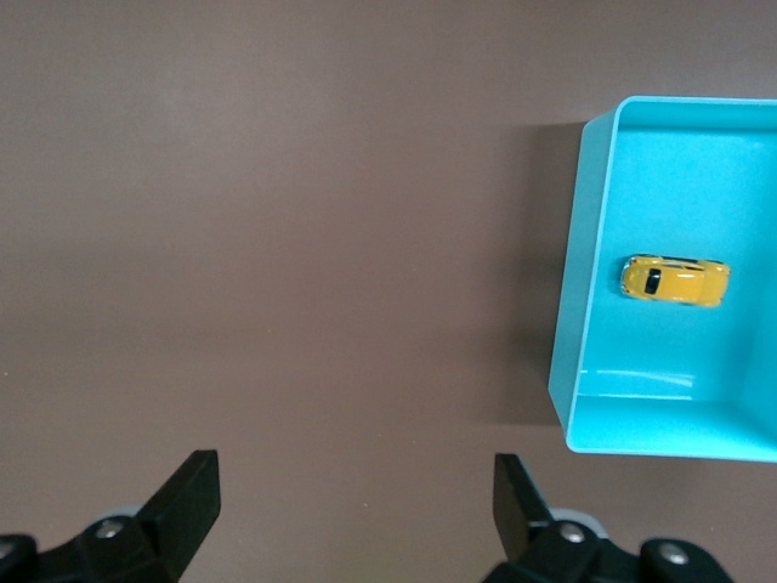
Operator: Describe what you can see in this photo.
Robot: A yellow toy car sits inside a bright blue open bin at the right side of a plain brownish surface. The two black fingers of a gripper reach in from the bottom edge. The rest of the surface is empty.
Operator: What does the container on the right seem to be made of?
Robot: Smooth plastic
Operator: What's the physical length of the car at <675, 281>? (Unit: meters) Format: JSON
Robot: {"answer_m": 0.101}
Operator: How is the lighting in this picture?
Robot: The lighting is fairly even and soft, with a shadow falling to the left of the bin.
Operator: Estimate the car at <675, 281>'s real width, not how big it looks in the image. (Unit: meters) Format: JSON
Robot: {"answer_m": 0.044}
